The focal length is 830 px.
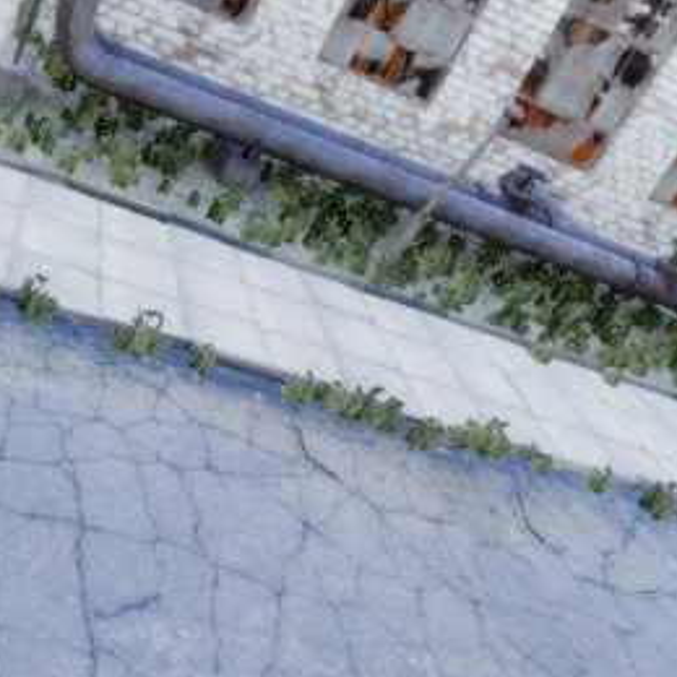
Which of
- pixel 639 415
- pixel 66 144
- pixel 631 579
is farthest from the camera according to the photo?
pixel 639 415

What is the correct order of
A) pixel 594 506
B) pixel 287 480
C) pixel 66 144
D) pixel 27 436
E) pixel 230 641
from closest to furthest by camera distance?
pixel 230 641, pixel 27 436, pixel 287 480, pixel 594 506, pixel 66 144

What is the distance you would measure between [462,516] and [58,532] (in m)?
4.31

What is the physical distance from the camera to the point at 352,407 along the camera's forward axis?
9.12 meters

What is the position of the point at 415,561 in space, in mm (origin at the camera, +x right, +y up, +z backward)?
(579, -1864, -7912)

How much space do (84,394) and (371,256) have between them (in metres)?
7.46

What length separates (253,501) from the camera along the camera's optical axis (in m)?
7.38

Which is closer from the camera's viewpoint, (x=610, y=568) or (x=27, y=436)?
(x=27, y=436)

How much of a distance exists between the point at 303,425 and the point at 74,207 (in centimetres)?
415

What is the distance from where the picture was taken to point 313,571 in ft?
23.3

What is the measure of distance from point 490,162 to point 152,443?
14.1 m

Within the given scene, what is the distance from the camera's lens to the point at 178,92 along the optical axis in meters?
12.3

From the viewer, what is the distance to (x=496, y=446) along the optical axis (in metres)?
10.1

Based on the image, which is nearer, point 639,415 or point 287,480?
point 287,480

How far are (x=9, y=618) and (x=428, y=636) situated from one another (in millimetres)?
3380

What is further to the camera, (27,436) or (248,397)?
(248,397)

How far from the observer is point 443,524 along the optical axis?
8.62 meters

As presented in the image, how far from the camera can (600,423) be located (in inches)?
502

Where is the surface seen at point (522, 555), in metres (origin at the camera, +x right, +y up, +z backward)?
(1.65, -1.99, -8.89)

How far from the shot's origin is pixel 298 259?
1195 cm

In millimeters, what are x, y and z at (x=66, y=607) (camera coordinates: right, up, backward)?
(-1795, -1710, -5516)

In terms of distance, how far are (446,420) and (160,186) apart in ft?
16.7

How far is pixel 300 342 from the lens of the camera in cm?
1021
